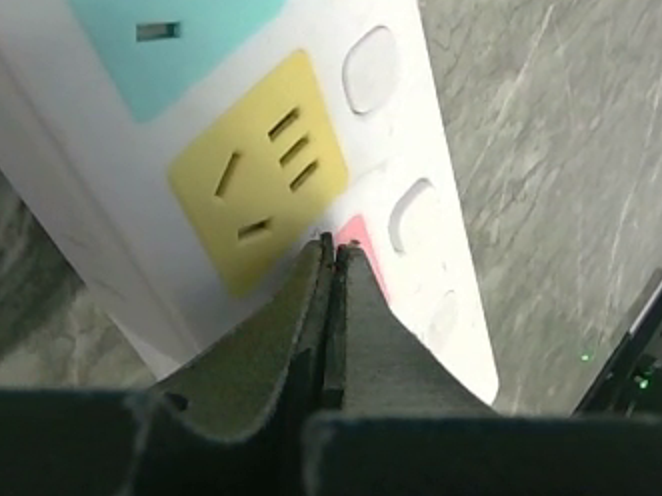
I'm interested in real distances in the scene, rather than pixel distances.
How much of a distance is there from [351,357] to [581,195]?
0.278 meters

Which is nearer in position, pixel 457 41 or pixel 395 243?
pixel 395 243

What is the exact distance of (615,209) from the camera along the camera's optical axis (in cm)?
38.8

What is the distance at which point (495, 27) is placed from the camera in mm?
237

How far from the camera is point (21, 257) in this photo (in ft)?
0.462

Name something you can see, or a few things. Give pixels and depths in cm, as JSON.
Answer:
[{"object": "strip", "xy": [393, 83], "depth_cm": 15.5}]

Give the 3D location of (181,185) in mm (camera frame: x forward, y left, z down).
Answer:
(122, 23, -10)

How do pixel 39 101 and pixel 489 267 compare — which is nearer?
pixel 39 101

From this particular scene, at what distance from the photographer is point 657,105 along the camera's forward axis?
389 millimetres

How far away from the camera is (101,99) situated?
0.106 metres

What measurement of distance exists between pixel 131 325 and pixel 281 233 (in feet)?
0.110

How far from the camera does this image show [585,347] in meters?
0.428

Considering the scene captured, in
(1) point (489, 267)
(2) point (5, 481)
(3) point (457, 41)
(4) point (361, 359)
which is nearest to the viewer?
(2) point (5, 481)

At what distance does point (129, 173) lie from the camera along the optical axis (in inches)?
4.48

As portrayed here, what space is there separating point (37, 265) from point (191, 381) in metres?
0.071

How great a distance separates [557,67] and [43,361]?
0.679ft

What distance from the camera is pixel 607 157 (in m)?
0.355

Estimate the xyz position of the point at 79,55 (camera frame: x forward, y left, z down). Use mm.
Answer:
(101, 33, -25)
